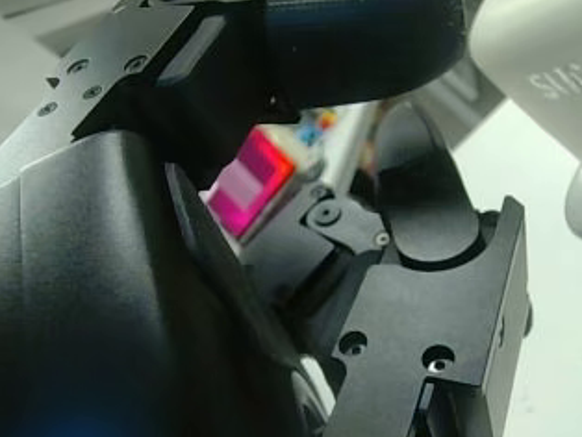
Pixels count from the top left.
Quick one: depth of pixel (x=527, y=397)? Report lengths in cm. 29 cm
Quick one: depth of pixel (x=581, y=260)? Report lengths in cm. 33 cm
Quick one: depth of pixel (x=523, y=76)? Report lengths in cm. 13 cm
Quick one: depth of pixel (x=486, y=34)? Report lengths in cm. 13 cm
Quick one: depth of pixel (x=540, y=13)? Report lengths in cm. 11 cm
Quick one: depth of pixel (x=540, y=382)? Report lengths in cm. 29 cm
